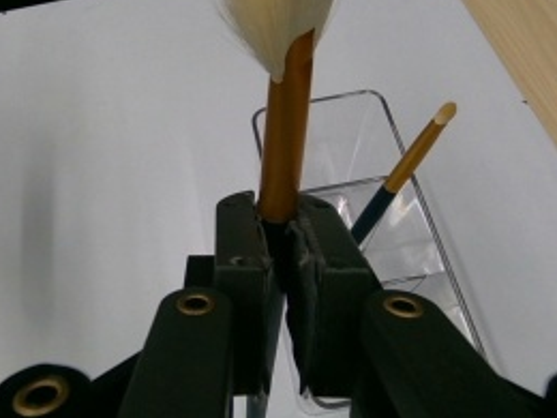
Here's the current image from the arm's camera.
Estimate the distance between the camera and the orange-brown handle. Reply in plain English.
It's roughly 3.5 in from the lens.
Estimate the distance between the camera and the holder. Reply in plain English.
It's roughly 8.0 in from the lens.
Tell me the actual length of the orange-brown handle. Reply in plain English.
Maybe 1.4 in.
